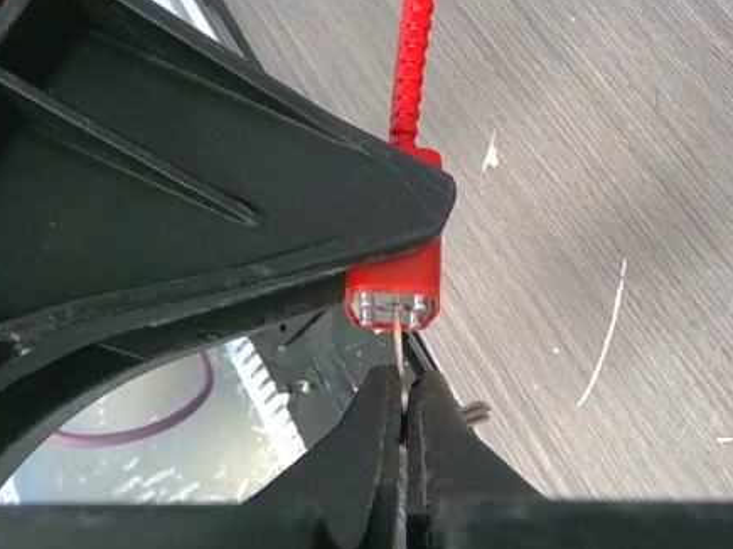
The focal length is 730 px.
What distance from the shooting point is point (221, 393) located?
1.758 feet

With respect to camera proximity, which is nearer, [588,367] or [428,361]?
[588,367]

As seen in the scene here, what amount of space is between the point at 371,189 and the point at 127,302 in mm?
46

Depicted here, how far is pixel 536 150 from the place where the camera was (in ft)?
1.274

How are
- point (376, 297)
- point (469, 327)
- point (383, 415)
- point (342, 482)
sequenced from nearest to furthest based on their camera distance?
point (342, 482)
point (383, 415)
point (376, 297)
point (469, 327)

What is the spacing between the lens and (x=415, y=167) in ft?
0.442

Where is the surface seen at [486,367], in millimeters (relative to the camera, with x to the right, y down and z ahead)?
(68, 53, 405)

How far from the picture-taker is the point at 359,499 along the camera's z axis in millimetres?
79

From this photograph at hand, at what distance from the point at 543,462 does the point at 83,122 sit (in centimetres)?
32.1

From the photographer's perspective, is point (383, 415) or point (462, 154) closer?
point (383, 415)

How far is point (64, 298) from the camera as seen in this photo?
123 millimetres

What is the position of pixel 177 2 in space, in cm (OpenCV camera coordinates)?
(-14.3, -20.7, 57.3)

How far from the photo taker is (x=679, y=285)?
0.340 m

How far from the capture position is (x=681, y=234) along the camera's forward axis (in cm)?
34.0

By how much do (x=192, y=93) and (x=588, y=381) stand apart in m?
0.289

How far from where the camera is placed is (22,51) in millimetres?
123

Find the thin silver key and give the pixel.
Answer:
[400,352]

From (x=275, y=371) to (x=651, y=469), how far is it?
256 millimetres
